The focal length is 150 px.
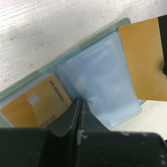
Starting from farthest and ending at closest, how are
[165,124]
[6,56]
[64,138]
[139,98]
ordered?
[165,124] → [139,98] → [6,56] → [64,138]

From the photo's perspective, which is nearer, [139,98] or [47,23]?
[47,23]

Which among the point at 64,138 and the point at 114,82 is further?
the point at 114,82

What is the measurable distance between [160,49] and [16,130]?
0.13 meters

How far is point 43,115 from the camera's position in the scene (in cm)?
13.5

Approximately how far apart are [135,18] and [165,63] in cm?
6.1

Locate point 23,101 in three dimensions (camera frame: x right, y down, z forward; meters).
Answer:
(-0.052, 0.016, 0.127)

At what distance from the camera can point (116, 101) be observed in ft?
0.52

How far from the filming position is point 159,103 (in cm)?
20.3

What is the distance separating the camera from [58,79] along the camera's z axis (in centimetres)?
13.6

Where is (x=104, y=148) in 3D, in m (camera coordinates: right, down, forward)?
(0.005, 0.014, 0.030)

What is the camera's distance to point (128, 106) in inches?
6.51

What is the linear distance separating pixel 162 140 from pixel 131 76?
12.9cm

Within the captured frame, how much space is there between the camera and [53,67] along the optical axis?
0.13 m

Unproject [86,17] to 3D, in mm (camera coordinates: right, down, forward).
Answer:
(3, -61, 134)

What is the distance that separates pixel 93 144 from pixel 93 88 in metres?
0.12

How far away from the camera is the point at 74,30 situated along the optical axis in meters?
0.13

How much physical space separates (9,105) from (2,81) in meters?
0.02

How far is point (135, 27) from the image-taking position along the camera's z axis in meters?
0.13

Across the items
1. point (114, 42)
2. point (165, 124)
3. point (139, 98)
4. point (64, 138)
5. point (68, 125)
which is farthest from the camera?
point (165, 124)

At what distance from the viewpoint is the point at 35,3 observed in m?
0.12

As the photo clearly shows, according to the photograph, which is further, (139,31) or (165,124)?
(165,124)

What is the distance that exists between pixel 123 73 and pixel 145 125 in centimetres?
10.1
